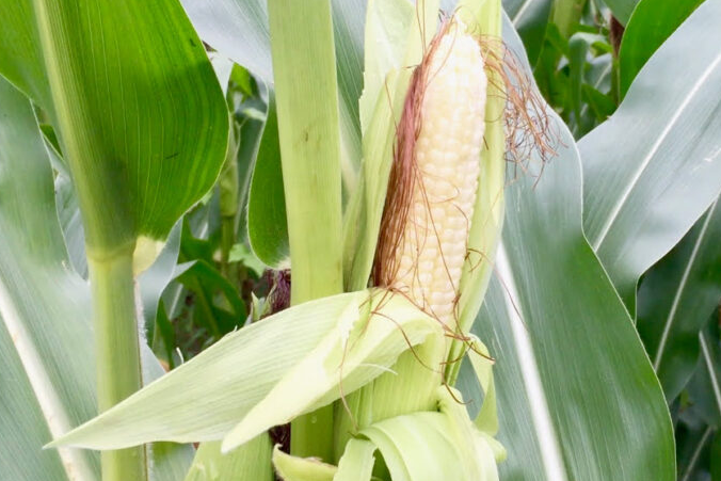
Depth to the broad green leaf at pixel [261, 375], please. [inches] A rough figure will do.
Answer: ~23 inches
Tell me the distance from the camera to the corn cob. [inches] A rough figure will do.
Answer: ~26 inches
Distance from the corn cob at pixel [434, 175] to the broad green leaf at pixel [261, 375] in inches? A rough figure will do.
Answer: ~6 inches
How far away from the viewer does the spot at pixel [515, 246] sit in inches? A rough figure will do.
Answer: ~38 inches
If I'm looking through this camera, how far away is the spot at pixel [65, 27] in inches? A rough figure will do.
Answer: ~27 inches
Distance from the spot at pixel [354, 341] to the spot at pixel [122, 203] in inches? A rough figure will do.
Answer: ~8 inches
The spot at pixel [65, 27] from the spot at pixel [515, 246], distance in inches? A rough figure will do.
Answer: ~16 inches
